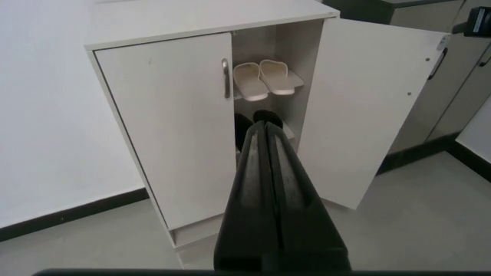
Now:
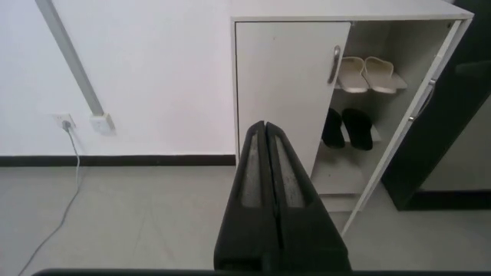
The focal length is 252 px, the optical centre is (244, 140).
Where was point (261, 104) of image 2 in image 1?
[158, 135]
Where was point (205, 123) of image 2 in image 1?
[108, 161]
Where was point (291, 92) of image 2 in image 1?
[188, 115]
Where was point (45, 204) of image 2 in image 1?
out of view
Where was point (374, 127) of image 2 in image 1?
[285, 125]
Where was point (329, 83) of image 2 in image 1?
[227, 98]
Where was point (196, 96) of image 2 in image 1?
[86, 133]
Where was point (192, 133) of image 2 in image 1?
[97, 175]
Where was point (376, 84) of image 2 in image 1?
[275, 87]
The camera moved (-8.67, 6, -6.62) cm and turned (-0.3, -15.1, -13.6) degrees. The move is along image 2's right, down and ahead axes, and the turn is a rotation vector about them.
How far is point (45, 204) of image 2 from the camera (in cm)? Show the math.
Same point in image 1: out of view, so can't triangulate
Estimated depth ≈ 122.9 cm
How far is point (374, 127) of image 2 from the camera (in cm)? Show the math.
Same point in image 1: (285, 125)
Lens distortion: small
With the camera's turn undone = (285, 125) rotated by (0.3, 15.1, 13.6) degrees = (360, 142)
Parallax in y = 142 − 127 = 15 px
Pixels from centre = 142 − 140 = 2 px
Depth = (focal length × move down − pixels from centre × move ahead) / parallax = (252 × 6 − 2 × (-6.62)) / 15 = (1512 − (-13.24)) / 15 = 1525.24 / 15 = 101.7 cm
